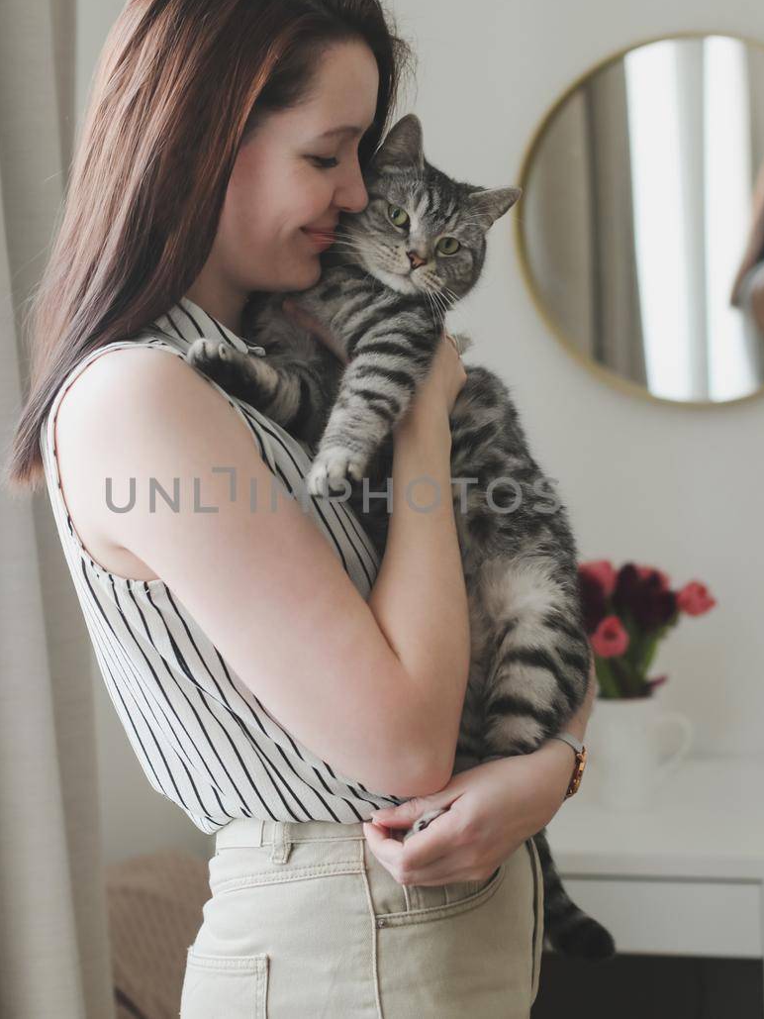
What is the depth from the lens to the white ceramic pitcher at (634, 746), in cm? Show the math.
Edge pixels: (638, 699), (638, 807)
Actual span across the line of sight: about 19.0 cm
Span in pixels = 807 - 699 = 108 px
Focal length: about 1230 px
Distance from the camera = focal length * actual span / span in pixels = 1230 * 19.0 / 108 = 216.4 cm
